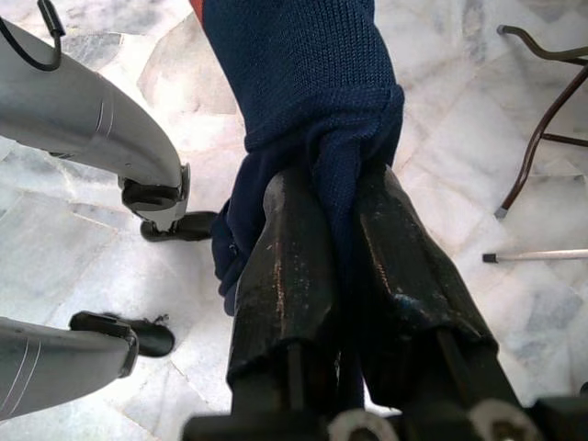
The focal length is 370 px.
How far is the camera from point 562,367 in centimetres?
92.0

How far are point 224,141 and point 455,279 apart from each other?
897mm

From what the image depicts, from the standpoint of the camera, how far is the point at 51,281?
2.651 ft

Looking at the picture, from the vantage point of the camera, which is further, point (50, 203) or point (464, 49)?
point (464, 49)

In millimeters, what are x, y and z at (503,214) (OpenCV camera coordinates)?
(545, 2, 971)

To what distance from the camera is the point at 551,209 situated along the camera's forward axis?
100.7 cm

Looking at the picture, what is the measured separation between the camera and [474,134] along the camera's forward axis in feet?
3.364

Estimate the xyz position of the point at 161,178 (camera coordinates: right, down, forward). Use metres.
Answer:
(-0.177, -0.046, 0.483)

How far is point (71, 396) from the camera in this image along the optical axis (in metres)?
0.374

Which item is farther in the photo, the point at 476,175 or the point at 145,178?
the point at 476,175

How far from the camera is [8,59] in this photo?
27.7cm

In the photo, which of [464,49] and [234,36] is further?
[464,49]

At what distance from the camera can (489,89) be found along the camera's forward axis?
1.064 metres

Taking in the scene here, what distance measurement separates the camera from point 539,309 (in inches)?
37.25

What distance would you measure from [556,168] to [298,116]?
1.209 m

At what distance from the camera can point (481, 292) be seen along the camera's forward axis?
0.937 metres

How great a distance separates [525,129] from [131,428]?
4.072 ft

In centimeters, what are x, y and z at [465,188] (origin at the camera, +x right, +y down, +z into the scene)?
(45.3, -6.7, 98.8)

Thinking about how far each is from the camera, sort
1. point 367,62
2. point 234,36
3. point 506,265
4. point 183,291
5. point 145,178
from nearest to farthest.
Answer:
1. point 367,62
2. point 234,36
3. point 145,178
4. point 183,291
5. point 506,265

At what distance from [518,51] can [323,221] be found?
4.356ft

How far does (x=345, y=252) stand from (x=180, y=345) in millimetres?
836

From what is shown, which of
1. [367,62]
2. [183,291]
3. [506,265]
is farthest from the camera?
[506,265]

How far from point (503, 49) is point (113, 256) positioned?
48.05 inches
